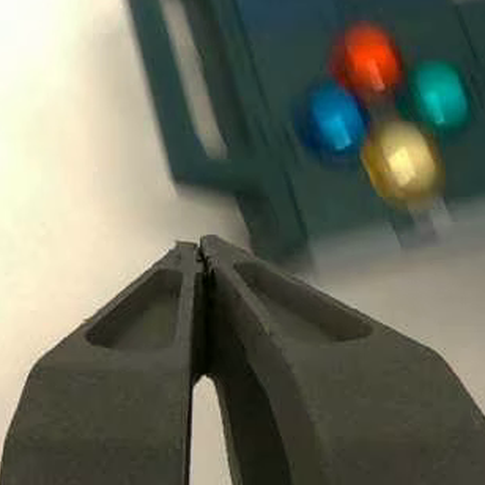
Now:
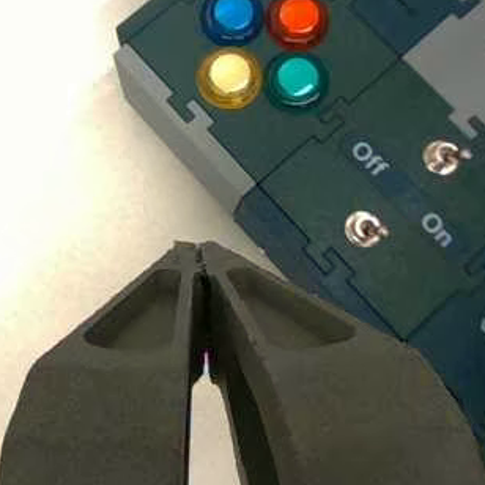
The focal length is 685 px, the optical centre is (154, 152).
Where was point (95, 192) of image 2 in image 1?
[38, 101]
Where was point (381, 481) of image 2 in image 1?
on the gripper
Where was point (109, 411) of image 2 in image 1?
on the gripper
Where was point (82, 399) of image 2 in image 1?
on the gripper
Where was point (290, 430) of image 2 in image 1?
on the gripper
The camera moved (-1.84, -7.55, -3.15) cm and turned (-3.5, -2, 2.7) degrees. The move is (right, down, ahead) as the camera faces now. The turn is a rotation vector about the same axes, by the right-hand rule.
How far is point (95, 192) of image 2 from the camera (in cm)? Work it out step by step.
Same point in image 1: (38, 101)
Lens distortion: small
Corrected for the turn = (38, 101) rotated by (3.5, 2, -2.7) degrees = (59, 64)
Disparity in y = 64 - 192 = -128 px
Pixels from centre = 64 - 152 = -88 px
Depth = (focal length × move down - pixels from centre × move ahead) / disparity = (685 × (-7.55) - (-88) × (-3.15)) / (-128) = (-5171.75 - 277.2) / (-128) = -5448.95 / (-128) = 42.6 cm
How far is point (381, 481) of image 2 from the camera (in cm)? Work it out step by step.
Same point in image 1: it moves with the camera, so can't triangulate
Estimated depth ≈ 6.9 cm
